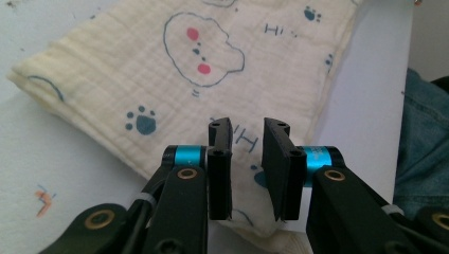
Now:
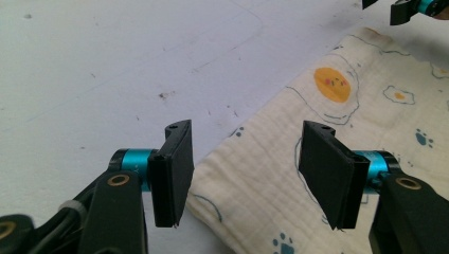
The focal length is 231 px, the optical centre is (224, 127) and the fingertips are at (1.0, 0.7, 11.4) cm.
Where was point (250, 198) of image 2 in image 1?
[102, 72]
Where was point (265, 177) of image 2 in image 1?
[125, 53]
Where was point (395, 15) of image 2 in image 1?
out of view
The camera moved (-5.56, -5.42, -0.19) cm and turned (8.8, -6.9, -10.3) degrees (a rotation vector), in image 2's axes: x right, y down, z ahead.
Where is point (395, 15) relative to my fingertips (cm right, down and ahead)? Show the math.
Same point in image 1: out of view, so can't triangulate
Depth by eye ≈ 22.5 cm
Right of the camera ≈ 16.9 cm
Down from the camera ≈ -11.0 cm
Offset = (right, down, depth) - fingertips = (16.9, -11.0, 22.5) - (1.0, 0.7, 11.4) = (15.9, -11.7, 11.1) cm
Would the fingertips close on that exact spot? no
